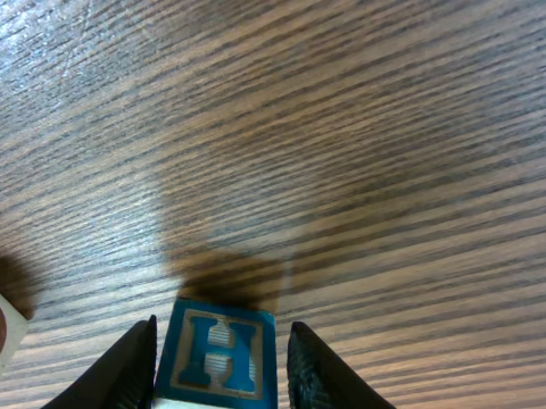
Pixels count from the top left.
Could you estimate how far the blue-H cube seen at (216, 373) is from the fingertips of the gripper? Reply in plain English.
The gap between the jaw tips and the blue-H cube seen at (216, 373) is about 1.2 cm.
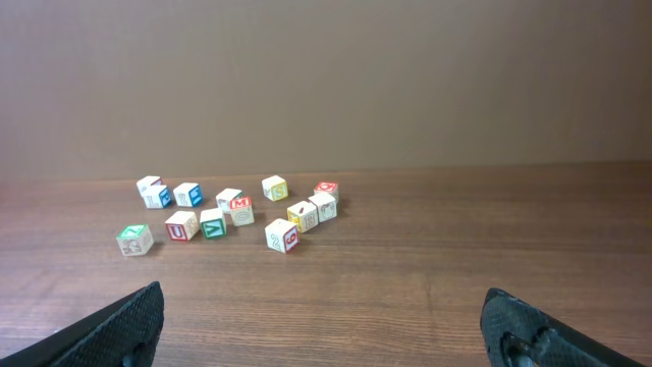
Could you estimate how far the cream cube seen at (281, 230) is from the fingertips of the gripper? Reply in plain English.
The gap between the jaw tips and the cream cube seen at (281, 230) is about 32.6 cm.
